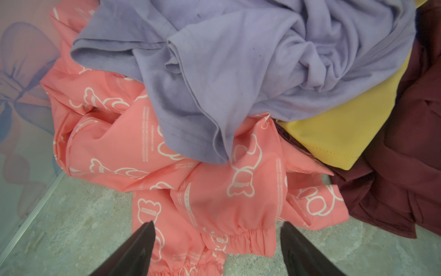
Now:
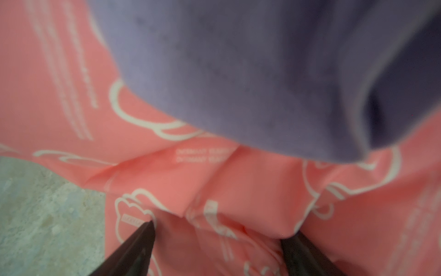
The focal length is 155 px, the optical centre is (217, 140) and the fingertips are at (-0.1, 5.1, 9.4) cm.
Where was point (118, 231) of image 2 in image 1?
[139, 217]
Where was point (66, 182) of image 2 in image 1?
[104, 195]
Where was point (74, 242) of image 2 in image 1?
[106, 232]
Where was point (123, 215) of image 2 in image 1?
[142, 208]
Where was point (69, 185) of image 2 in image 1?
[105, 197]
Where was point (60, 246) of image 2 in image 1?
[97, 235]
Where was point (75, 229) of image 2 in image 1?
[107, 223]
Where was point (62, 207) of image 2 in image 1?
[100, 210]
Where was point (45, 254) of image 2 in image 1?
[86, 242]
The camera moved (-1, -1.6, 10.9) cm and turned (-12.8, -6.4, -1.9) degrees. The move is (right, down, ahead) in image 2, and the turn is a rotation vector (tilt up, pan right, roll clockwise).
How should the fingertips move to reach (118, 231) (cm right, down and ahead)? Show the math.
Same point in image 1: (139, 217)
Lens distortion: small
Without the rotation = (139, 217) rotated by (12.8, 6.4, 1.9) degrees = (163, 173)
Parallax in y = 173 − 231 = -58 px
Pixels from centre = 173 − 140 = 33 px
Depth = (focal length × move down − pixels from centre × move ahead) / parallax = (155 × (-1.6) − 33 × 10.9) / (-58) = (-248 − 359.7) / (-58) = -607.7 / (-58) = 10.5 cm
Right of the camera ≈ -6.8 cm
Down from the camera ≈ 5.7 cm
Offset = (right, down, depth) − fingertips = (-6.8, 5.7, 10.5) − (-0.1, 5.1, 9.4) = (-6.7, 0.6, 1.1) cm
Between the fingers? no
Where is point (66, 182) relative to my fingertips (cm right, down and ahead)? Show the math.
Same point in image 1: (104, 195)
Lens distortion: small
Without the rotation = (104, 195) rotated by (12.8, 6.4, 1.9) degrees = (132, 153)
Parallax in x = 132 − 66 = 66 px
Pixels from centre = 132 − 217 = -85 px
Depth = (focal length × move right − pixels from centre × move ahead) / parallax = (155 × (-1) − (-85) × 10.9) / 66 = (-155 − (-926.5)) / 66 = 771.5 / 66 = 11.7 cm
Right of the camera ≈ -11.5 cm
Down from the camera ≈ 2.9 cm
Offset = (right, down, depth) − fingertips = (-11.5, 2.9, 11.7) − (-0.1, 5.1, 9.4) = (-11.4, -2.2, 2.3) cm
Between the fingers? no
